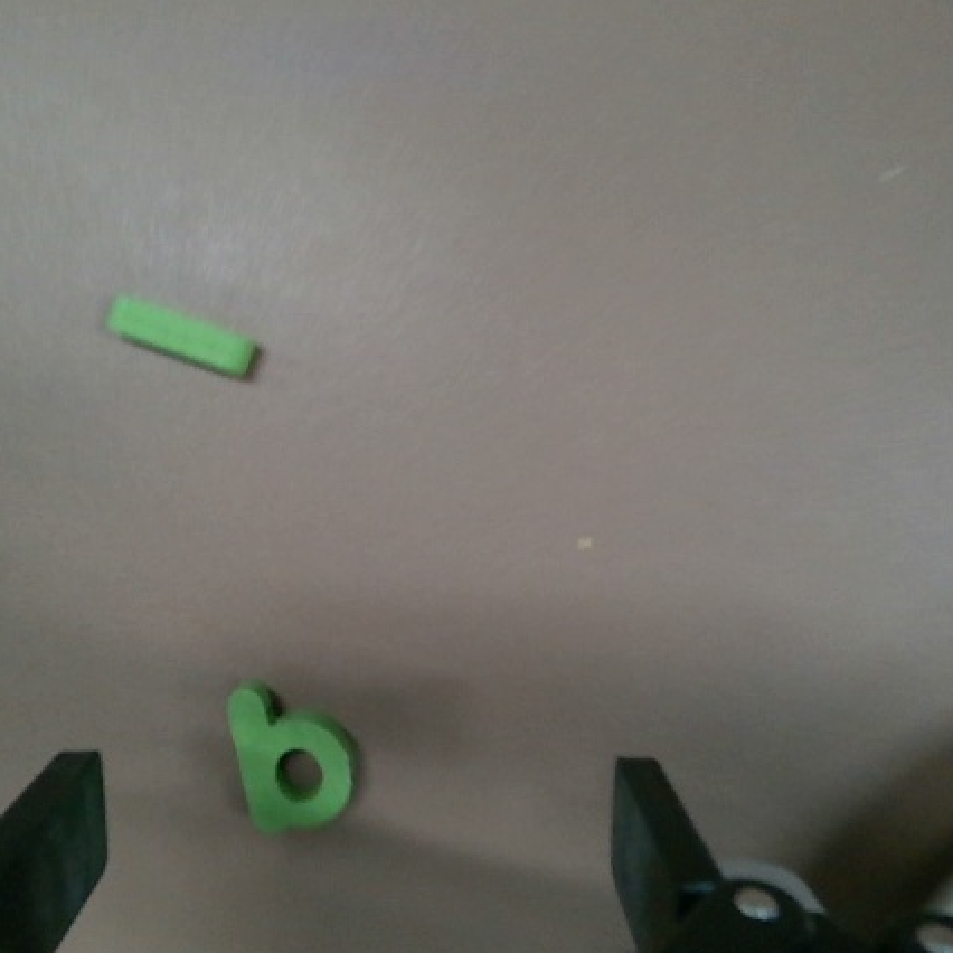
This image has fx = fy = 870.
To aim the arm at the thin green bar, jog it 50mm left and 88mm up.
Depth-wise, along the approach, the thin green bar lies in front of the fingers by 35mm.
